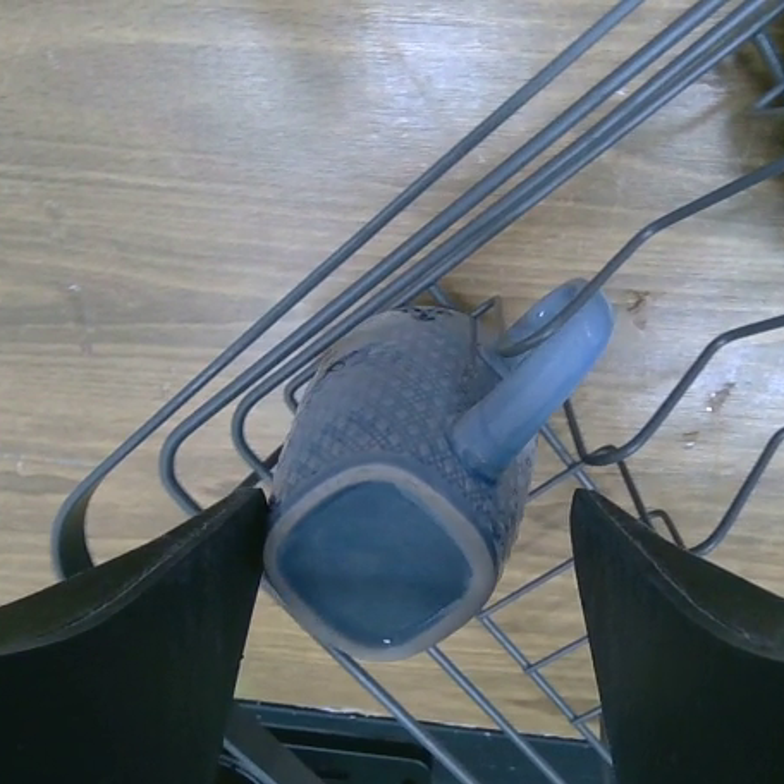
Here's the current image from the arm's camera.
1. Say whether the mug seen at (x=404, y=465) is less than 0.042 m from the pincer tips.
Yes
